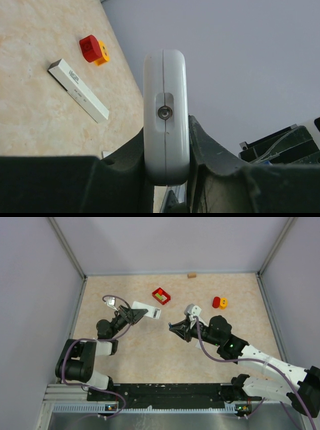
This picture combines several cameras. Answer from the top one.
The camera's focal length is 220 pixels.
> In the real world, how wide is the white bar at column 78, row 90? I need it in centimetres.
3.3 cm
> Along its longest axis, how long is the white bar at column 78, row 90? I need it in centimetres.
15.3 cm
